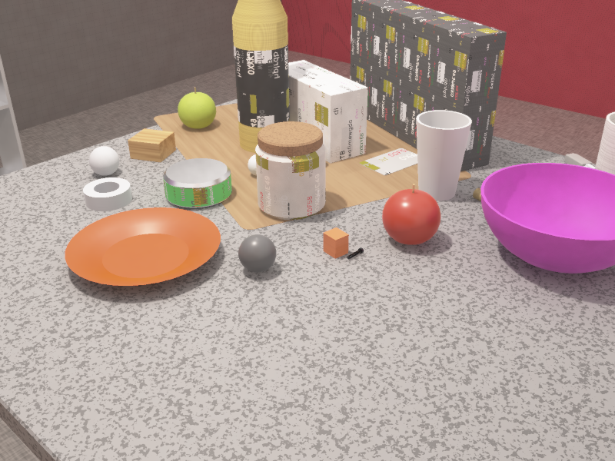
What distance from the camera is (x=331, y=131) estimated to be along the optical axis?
0.930m

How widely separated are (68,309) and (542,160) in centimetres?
66.5

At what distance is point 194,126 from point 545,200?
54.2 cm

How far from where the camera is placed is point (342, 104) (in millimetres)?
921

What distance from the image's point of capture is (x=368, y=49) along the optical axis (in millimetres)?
1050

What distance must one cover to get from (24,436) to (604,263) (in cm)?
54.5

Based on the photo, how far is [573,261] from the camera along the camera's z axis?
65.4cm

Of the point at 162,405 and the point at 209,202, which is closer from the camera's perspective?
the point at 162,405

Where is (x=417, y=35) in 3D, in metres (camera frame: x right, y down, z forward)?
(0.151, -0.269, 0.930)

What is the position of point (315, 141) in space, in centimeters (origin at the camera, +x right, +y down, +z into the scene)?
(0.9, -10.2, 77.3)

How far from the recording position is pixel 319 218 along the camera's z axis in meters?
0.814

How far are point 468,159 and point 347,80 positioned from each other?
204mm

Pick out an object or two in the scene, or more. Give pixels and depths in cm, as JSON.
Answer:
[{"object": "block", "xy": [151, 145], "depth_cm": 95.2}, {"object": "box", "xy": [427, 69], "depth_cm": 92.8}]

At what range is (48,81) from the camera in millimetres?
3665

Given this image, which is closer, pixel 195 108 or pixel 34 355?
pixel 34 355

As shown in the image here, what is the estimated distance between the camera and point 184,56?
170.61 inches

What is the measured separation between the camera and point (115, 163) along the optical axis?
0.912m
